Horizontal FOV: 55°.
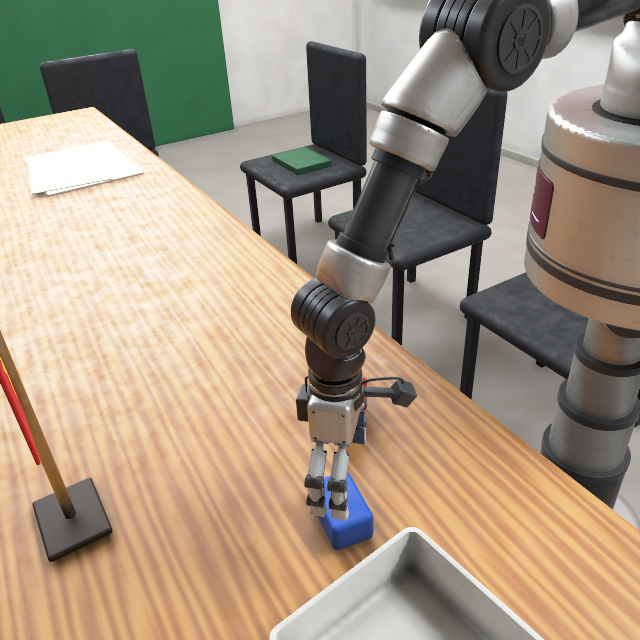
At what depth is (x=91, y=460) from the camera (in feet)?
3.299

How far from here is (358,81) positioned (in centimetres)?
279.0

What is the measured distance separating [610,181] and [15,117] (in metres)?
4.448

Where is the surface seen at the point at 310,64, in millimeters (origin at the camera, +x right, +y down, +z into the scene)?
(-48, -1285, 3079)

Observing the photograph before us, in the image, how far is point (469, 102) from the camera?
59.4 cm

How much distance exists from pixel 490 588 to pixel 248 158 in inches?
162.56

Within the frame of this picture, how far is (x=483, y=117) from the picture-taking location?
2215 millimetres

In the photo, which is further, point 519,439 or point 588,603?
point 519,439

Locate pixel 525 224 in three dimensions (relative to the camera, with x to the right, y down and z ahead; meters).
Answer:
(1.146, -0.533, 3.414)

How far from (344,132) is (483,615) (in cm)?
263.4

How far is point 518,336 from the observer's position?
181.6 cm

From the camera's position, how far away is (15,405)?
65.4 centimetres

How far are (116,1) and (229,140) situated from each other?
122.8 cm

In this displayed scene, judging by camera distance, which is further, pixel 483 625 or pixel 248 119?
pixel 248 119

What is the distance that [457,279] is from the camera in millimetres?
2958

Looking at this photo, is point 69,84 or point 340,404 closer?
point 340,404

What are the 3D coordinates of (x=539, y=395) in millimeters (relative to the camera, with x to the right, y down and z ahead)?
(805, 277, 2247)

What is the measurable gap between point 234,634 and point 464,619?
0.282 m

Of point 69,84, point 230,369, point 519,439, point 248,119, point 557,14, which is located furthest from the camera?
point 248,119

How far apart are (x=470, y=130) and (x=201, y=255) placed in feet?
4.080

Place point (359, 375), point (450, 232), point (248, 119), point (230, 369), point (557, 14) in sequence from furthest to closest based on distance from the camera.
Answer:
point (248, 119), point (450, 232), point (230, 369), point (359, 375), point (557, 14)

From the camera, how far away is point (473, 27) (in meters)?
0.569

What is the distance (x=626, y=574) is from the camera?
793 mm
